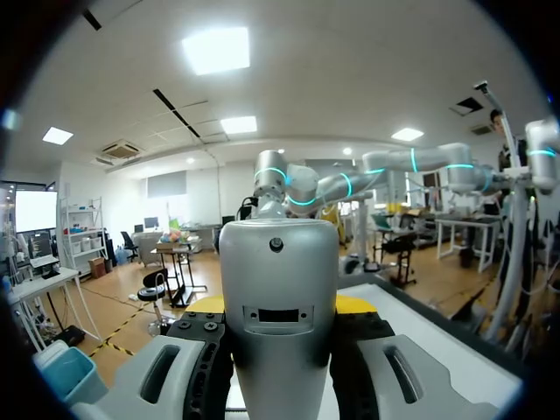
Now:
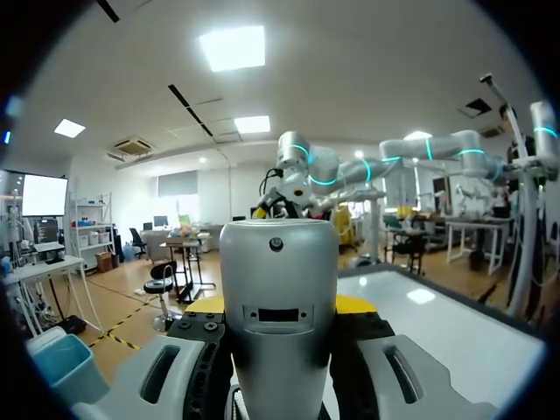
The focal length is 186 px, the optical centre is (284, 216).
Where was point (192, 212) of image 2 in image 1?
[181, 213]
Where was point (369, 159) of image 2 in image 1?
[351, 174]
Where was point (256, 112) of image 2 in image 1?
[243, 112]
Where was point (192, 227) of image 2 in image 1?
[181, 232]
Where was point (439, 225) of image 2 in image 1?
[429, 220]
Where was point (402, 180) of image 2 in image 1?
[391, 177]
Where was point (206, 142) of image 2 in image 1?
[194, 143]
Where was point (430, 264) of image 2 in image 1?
[420, 261]
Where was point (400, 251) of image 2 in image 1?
[389, 250]
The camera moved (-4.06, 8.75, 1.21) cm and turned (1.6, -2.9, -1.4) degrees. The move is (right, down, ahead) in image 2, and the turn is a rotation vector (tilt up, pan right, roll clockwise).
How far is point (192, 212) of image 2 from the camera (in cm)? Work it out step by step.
In image 1: (181, 213)
Lens distortion: too large to triangulate
Estimated depth ~ 447.8 cm
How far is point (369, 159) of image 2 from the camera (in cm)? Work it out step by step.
In image 1: (351, 174)
Lens distortion: too large to triangulate
Estimated depth ~ 67.1 cm
